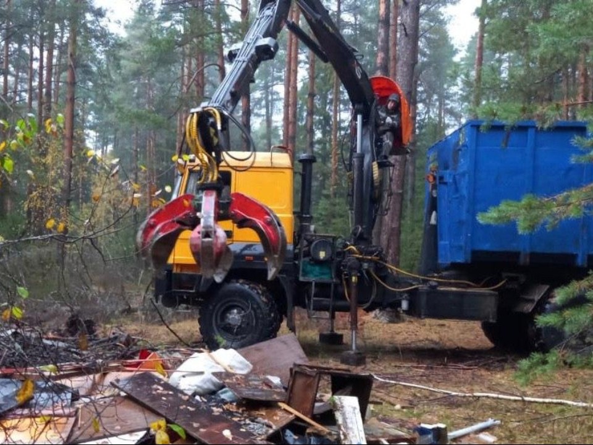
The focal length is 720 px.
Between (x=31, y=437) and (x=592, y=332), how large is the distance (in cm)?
507

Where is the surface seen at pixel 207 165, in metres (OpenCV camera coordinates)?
(-0.67, -0.43, 5.48)

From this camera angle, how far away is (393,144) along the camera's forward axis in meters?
11.0

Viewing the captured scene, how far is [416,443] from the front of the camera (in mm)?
5715

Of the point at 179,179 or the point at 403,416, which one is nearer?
the point at 403,416

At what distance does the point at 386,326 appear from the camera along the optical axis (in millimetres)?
14328

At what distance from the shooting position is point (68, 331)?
413 inches

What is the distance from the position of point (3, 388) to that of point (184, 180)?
4.44 meters

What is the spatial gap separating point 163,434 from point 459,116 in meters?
39.3

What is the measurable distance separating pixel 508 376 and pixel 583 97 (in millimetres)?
10817

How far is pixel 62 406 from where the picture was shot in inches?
226

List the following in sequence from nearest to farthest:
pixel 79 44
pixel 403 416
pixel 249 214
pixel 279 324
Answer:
1. pixel 249 214
2. pixel 403 416
3. pixel 279 324
4. pixel 79 44

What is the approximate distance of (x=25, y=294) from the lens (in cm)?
494

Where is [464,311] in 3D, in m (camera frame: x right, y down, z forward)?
(2.33, 1.23, 10.01)

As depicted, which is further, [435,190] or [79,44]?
[79,44]

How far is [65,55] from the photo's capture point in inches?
1032

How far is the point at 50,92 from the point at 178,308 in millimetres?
20490

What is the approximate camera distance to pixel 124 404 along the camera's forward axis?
5910 mm

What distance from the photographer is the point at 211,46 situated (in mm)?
21266

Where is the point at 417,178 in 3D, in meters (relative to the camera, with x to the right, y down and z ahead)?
(4.96, -1.81, 29.58)

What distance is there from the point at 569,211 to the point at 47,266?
1436 centimetres

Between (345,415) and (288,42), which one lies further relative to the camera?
(288,42)

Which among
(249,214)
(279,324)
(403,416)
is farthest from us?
(279,324)
